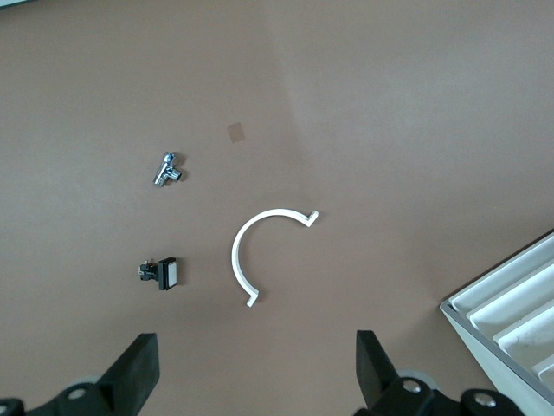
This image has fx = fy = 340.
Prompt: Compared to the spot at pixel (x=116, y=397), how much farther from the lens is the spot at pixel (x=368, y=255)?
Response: Close to 46.6 centimeters.

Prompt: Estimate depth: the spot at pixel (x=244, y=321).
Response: Roughly 59.8 centimeters from the viewpoint.

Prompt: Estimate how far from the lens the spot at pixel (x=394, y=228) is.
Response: Approximately 57.4 centimeters.

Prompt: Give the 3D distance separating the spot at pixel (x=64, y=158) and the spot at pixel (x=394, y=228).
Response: It comes to 58.3 centimeters.

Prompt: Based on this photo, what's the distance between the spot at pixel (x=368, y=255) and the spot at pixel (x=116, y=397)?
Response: I'd say 51.1 centimeters.

